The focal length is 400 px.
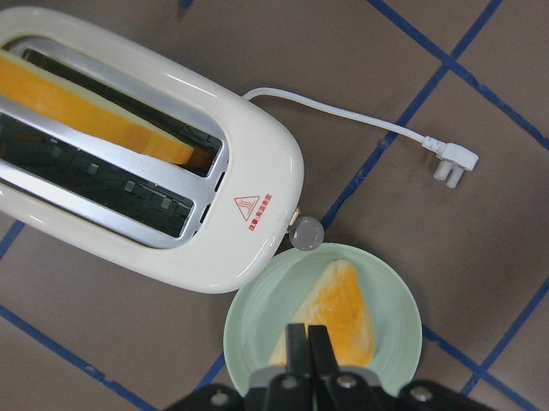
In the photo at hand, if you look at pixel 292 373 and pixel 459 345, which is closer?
pixel 292 373

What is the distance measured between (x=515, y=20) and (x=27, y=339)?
0.596 m

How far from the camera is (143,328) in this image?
0.407 meters

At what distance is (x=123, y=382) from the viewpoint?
410 mm

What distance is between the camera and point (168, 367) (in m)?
0.411

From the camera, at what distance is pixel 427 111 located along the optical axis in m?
0.407

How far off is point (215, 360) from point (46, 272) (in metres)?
0.193

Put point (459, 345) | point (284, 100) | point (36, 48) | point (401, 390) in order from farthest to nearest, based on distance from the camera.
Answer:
1. point (459, 345)
2. point (284, 100)
3. point (36, 48)
4. point (401, 390)

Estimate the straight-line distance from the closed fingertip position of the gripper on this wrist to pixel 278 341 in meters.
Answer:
0.247

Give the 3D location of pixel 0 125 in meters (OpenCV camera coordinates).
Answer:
(-0.169, -0.047, 0.239)

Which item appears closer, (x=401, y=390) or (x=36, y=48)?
(x=401, y=390)

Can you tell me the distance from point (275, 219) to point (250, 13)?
0.806ft

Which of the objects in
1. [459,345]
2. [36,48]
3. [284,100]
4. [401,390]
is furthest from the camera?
[459,345]

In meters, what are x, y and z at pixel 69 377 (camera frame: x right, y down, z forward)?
(-0.217, 0.180, 0.407)

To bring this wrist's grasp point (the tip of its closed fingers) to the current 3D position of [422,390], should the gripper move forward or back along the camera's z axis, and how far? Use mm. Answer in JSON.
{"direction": "back", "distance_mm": 55}

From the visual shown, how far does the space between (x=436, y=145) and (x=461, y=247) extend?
11.2cm

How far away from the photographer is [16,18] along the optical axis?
0.746 feet

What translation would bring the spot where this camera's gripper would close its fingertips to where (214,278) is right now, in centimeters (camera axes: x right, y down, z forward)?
(-5.1, -1.2, 9.0)

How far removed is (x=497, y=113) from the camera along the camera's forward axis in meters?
0.411

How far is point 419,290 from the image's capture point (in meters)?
0.420

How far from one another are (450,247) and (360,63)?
21.3 centimetres

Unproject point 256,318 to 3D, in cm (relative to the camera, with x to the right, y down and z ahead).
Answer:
(-2.3, 11.8, 40.7)

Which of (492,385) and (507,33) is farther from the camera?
(492,385)

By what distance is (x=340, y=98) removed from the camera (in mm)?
401

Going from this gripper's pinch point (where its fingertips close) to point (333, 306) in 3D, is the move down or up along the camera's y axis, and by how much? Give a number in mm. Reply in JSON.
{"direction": "down", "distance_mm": 37}

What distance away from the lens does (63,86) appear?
172 mm

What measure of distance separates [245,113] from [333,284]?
0.203 meters
